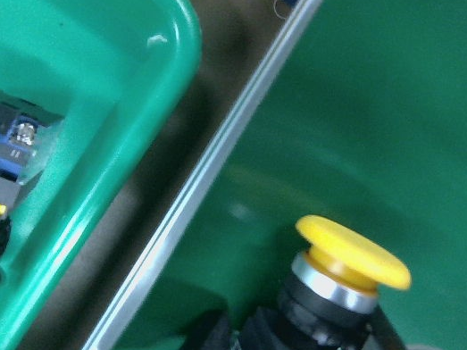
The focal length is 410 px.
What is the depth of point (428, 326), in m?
0.160
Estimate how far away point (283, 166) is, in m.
0.137
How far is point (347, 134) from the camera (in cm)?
14.0
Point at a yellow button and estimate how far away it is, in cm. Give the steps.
Position in the image: (342, 254)
Endpoints: (300, 233), (408, 287)
Span in pixels = √((408 - 300)² + (287 - 233)²) = 121 px
Actual span ≈ 3.7 cm
Depth = focal length · actual span / span in pixels = 410 · 3.7 / 121 = 12.5 cm
